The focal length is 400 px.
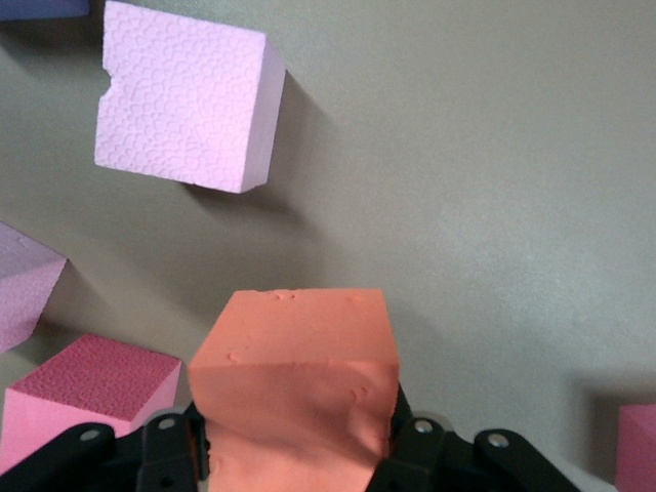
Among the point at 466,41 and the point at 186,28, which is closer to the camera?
the point at 186,28

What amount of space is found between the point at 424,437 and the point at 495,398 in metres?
0.165

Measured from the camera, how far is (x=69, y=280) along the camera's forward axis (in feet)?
0.763

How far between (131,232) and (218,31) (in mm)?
129

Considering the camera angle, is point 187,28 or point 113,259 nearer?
point 187,28

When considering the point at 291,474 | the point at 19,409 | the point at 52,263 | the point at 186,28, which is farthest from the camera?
the point at 52,263

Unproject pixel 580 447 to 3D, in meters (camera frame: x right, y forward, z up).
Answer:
(0.157, 0.248, -0.124)

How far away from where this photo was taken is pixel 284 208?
22.0cm

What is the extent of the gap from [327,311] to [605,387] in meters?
0.204

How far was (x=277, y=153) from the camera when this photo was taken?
21.3 centimetres

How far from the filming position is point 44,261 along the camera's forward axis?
0.216 m

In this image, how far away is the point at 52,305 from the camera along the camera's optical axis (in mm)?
236

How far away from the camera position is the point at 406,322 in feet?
0.761

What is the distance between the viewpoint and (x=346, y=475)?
11.9cm

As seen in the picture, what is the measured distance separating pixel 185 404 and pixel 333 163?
0.573 feet

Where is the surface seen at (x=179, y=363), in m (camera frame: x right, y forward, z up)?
(-0.092, 0.240, -0.069)

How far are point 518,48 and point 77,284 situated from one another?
0.275m

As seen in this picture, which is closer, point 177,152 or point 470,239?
point 177,152

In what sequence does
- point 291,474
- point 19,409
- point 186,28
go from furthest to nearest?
point 19,409 > point 186,28 > point 291,474

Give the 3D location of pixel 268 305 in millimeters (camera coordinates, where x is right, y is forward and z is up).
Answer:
(-23, 144, -20)

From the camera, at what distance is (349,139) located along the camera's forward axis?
0.211 meters

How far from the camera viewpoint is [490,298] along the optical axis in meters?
0.228

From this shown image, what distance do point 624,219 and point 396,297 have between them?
0.132 metres
